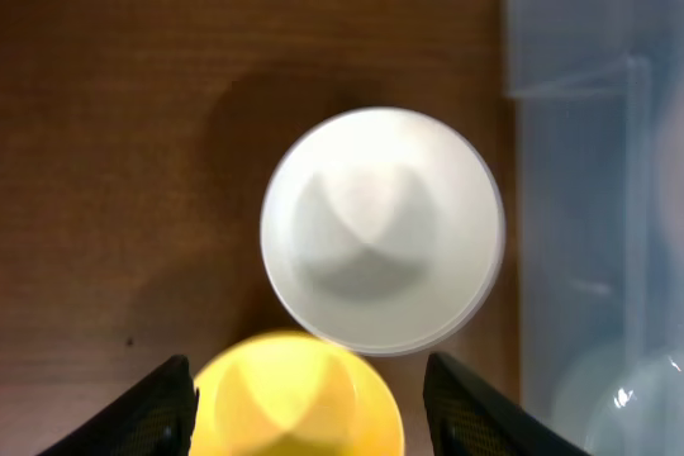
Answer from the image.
The lateral offset of the yellow bowl located at (x=297, y=399) from the gripper fingertips is 1.0cm to the left.
Aligning the TCP with the white bowl located at (x=381, y=226) requires a shift to the right.
The estimated depth of the white bowl located at (x=381, y=226) from the camera is 24.5cm.
Along where the gripper points, the separation between its tips and the yellow bowl located at (x=297, y=399) is 10.7cm.
